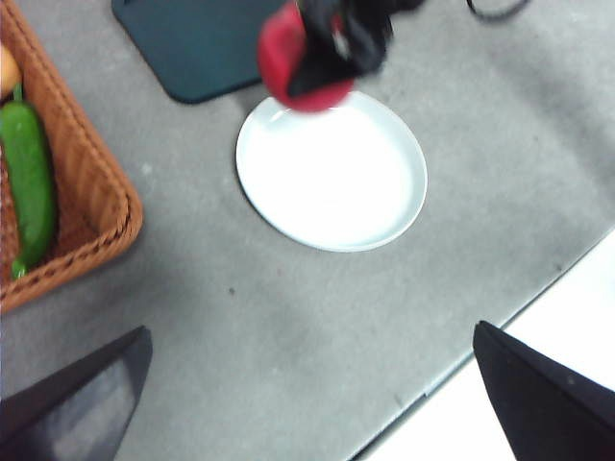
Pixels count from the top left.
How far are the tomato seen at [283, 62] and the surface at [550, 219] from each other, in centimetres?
approximately 33.1 centimetres
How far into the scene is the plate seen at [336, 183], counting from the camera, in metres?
approximately 0.424 metres
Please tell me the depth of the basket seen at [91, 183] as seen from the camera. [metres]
approximately 0.326 metres
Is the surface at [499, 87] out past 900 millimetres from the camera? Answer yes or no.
no
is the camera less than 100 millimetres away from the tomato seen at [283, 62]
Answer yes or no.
no
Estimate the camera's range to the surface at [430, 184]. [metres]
approximately 0.453 metres
